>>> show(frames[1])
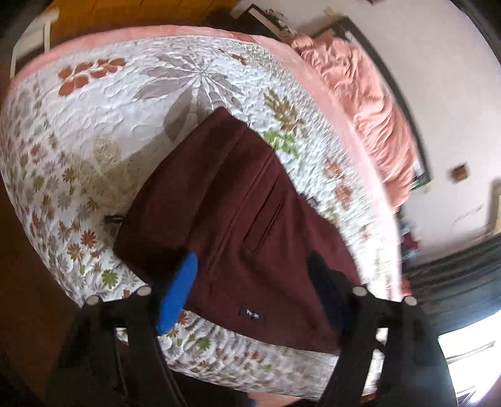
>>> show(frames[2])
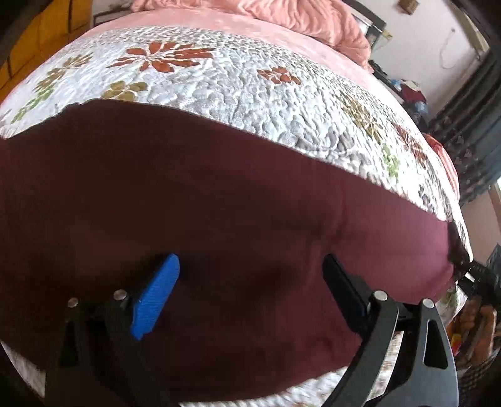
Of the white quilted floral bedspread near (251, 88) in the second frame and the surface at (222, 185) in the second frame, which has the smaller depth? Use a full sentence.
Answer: Of the two, the white quilted floral bedspread near (251, 88) in the second frame and the surface at (222, 185) in the second frame, the one nearest the camera is the surface at (222, 185) in the second frame.
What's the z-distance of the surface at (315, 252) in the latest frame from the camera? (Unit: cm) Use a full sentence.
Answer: The photo places the surface at (315, 252) in the latest frame at a depth of 14.4 centimetres.
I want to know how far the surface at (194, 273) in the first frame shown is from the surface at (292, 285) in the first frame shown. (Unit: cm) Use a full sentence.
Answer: A straight line from the surface at (194, 273) in the first frame shown to the surface at (292, 285) in the first frame shown would be 12.9 centimetres long.
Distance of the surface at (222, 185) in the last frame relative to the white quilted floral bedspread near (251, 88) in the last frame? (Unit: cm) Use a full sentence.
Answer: Measured in 3D, the distance from the white quilted floral bedspread near (251, 88) in the last frame to the surface at (222, 185) in the last frame is 14.9 centimetres.
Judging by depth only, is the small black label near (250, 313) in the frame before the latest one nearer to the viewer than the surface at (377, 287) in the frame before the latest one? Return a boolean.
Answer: true
